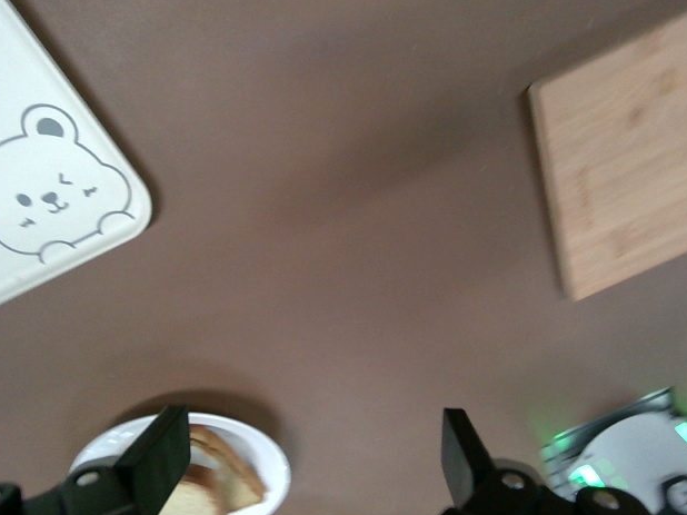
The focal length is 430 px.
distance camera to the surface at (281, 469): 19 in.
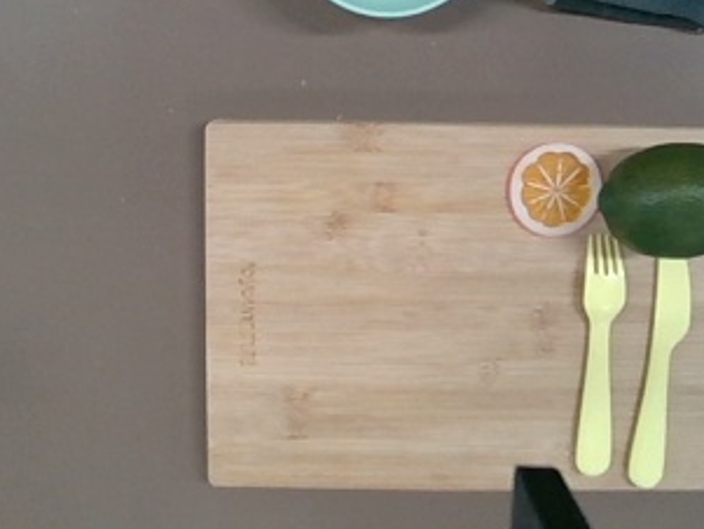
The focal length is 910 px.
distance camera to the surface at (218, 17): 21 in.
